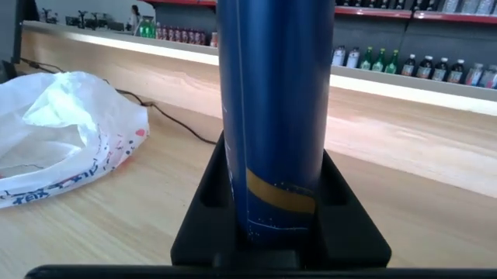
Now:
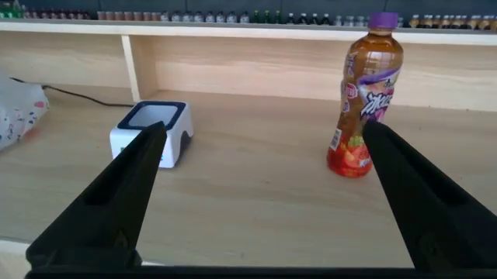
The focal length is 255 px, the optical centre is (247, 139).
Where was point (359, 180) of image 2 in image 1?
out of view
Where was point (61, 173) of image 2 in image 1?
[137, 239]
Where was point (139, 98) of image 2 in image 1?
hidden
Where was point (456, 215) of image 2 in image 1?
on the gripper
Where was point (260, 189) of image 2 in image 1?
out of view
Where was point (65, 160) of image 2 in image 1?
[146, 216]
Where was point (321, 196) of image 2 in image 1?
out of view
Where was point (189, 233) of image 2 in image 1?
out of view
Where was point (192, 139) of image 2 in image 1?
hidden
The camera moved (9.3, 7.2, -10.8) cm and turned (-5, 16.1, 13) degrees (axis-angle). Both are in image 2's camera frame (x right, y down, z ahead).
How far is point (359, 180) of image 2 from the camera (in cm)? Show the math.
Same point in image 1: out of view, so can't triangulate
Estimated depth ≈ 37.1 cm
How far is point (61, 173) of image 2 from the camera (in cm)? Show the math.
Same point in image 1: (137, 239)
Lens distortion: small
With the camera's turn undone = (137, 239) rotated by (5, -16.1, -13) degrees = (73, 262)
Parallax in y = 262 - 173 = 89 px
Pixels from centre = 262 - 139 = 123 px
Depth = (focal length · move down - pixels from centre · move ahead) / parallax = (255 · 7.2 - 123 · (-10.8)) / 89 = (1836 - (-1328.4)) / 89 = 3164.4 / 89 = 35.6 cm
